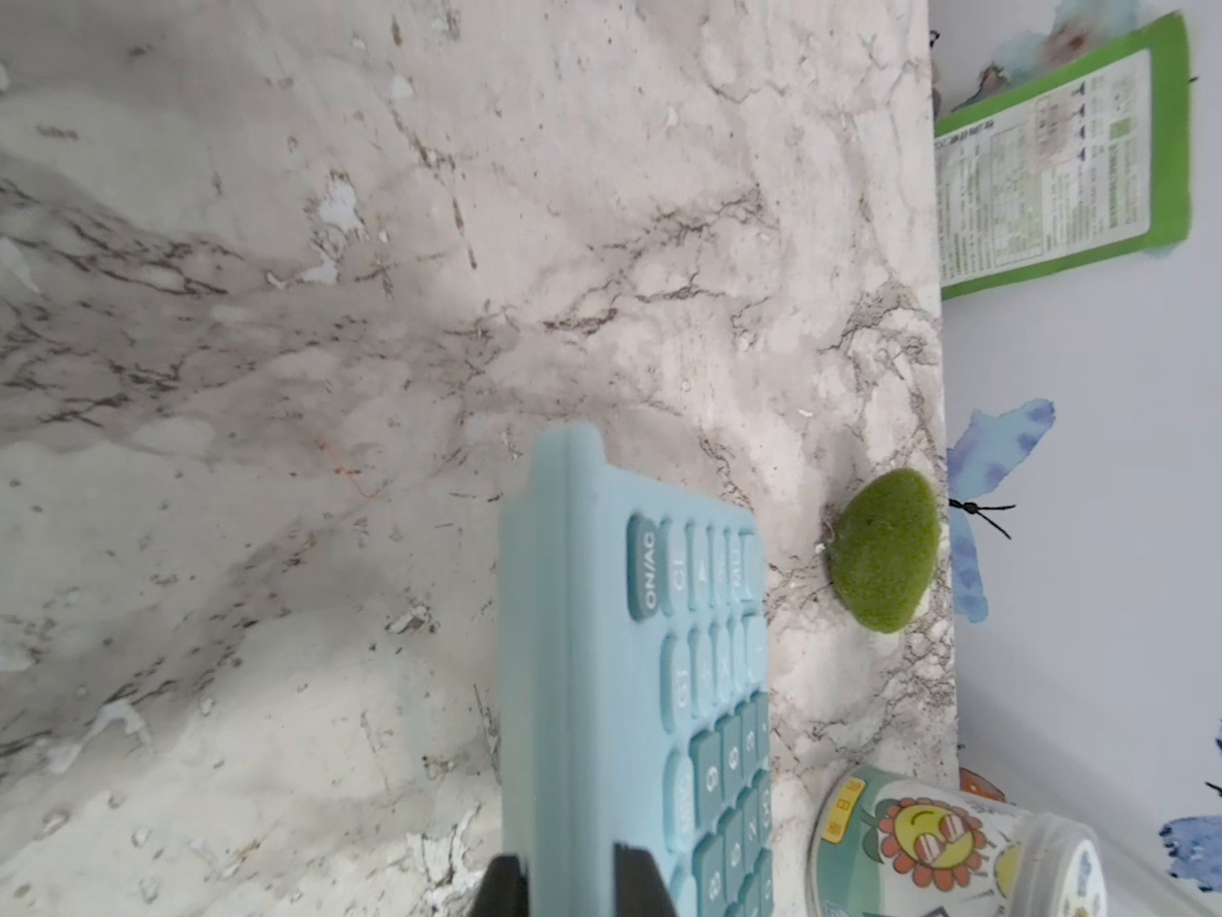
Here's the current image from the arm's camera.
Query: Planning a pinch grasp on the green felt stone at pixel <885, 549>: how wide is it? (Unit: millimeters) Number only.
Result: 51
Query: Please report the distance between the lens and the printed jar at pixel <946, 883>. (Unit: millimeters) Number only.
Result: 240
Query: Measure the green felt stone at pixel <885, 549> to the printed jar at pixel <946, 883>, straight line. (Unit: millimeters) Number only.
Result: 124
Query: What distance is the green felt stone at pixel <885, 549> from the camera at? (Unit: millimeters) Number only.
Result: 264
